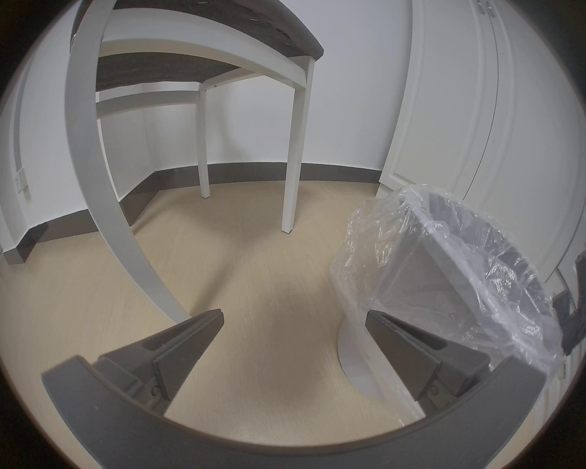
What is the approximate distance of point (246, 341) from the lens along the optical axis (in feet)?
0.712

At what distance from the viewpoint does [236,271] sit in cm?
32.4

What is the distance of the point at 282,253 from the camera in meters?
0.382

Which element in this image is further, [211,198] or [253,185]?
[253,185]

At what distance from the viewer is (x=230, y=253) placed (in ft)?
1.187

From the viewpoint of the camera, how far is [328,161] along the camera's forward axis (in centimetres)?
79.1

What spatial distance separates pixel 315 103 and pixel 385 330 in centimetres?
82.7

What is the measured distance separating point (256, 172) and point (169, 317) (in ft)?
2.235

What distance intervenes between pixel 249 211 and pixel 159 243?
293mm

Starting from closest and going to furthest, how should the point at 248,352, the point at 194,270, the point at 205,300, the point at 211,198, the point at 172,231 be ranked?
1. the point at 248,352
2. the point at 205,300
3. the point at 194,270
4. the point at 172,231
5. the point at 211,198

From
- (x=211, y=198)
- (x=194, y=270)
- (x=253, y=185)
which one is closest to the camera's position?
(x=194, y=270)

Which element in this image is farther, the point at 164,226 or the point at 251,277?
the point at 164,226

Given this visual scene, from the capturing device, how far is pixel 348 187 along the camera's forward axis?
827mm

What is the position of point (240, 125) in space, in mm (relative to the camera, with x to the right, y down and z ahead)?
(-218, -461, 562)

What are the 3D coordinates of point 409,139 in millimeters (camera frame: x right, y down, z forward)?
(494, -408, 505)

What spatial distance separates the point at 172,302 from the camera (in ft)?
0.535

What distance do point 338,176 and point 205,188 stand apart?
2.291ft

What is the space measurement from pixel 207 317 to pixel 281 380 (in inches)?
7.64

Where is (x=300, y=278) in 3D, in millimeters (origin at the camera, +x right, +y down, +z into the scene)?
(17, 91, 332)

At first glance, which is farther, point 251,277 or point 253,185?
point 253,185

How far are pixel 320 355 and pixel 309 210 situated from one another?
1.489 ft

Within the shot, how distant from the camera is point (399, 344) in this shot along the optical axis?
0.186 ft

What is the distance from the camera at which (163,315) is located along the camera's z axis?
8.55 inches
